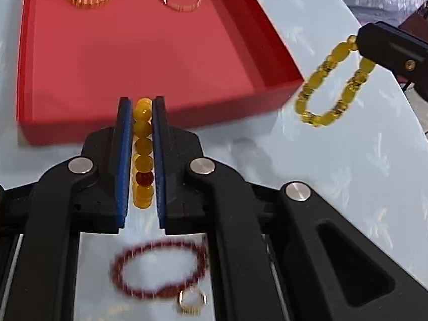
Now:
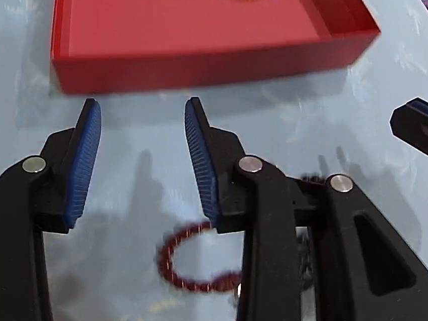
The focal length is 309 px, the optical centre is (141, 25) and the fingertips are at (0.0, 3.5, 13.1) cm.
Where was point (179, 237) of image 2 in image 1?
[127, 256]
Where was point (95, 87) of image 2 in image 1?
[54, 140]
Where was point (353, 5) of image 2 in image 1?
[283, 58]
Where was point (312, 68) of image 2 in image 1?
[248, 113]
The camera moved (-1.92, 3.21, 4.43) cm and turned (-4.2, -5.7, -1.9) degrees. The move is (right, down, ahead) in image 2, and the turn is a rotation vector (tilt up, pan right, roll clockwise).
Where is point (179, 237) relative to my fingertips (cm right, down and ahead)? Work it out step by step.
Same point in image 1: (127, 256)
Lens distortion: too large to triangulate
Depth by eye ≈ 14.9 cm
Right of the camera ≈ 2.3 cm
Down from the camera ≈ 12.4 cm
Offset = (right, down, depth) - fingertips = (2.3, 12.4, 14.9) - (0.0, 3.5, 13.1) = (2.3, 8.9, 1.8) cm
If I closed now, would that point be between the fingertips? no
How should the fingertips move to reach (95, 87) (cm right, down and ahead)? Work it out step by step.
Same point in image 1: (54, 140)
Lens distortion: too large to triangulate
Depth by eye ≈ 19.4 cm
Right of the camera = (x - centre x) × depth / focal length = (95 - 141) × 19.4 / 309 = -2.9 cm
Down from the camera = (y - centre y) × depth / focal length = (87 - 25) × 19.4 / 309 = 3.9 cm
Offset = (right, down, depth) - fingertips = (-2.9, 3.9, 19.4) - (0.0, 3.5, 13.1) = (-2.9, 0.4, 6.3) cm
If I closed now, would that point be between the fingertips? no
